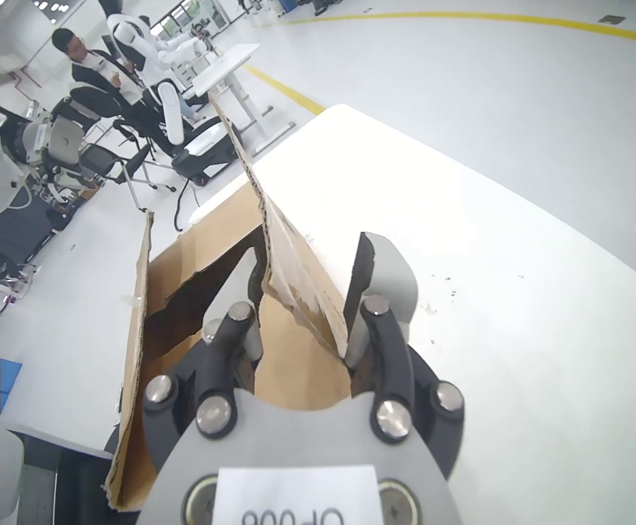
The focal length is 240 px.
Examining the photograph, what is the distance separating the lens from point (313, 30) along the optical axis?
10.818 feet

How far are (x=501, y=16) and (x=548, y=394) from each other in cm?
270.9

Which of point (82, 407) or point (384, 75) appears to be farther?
point (384, 75)

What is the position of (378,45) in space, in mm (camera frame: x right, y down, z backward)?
(690, -2040, -2200)

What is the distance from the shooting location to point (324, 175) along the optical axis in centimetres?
54.0

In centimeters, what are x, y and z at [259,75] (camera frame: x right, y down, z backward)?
(-67.7, -243.2, -315.6)

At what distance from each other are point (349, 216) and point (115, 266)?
2618 mm

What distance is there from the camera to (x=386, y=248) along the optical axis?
0.347ft

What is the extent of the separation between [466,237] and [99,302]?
2706 mm

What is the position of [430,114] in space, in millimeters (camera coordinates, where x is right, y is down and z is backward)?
(755, -868, -1422)

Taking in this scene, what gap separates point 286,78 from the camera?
271.0 cm

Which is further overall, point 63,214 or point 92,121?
point 63,214

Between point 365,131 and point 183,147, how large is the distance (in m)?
2.14

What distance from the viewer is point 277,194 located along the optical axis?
0.59 m

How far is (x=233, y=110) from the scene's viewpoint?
9.061 ft

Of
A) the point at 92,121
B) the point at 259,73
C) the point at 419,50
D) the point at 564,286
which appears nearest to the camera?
the point at 564,286

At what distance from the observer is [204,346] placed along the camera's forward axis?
0.08m

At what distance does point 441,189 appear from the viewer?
37.0cm

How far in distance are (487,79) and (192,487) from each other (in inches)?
80.25

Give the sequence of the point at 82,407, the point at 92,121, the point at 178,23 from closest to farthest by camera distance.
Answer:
the point at 92,121, the point at 82,407, the point at 178,23

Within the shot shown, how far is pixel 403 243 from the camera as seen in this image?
35.5 centimetres

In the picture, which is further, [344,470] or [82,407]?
[82,407]

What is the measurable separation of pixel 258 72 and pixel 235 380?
161.63 inches
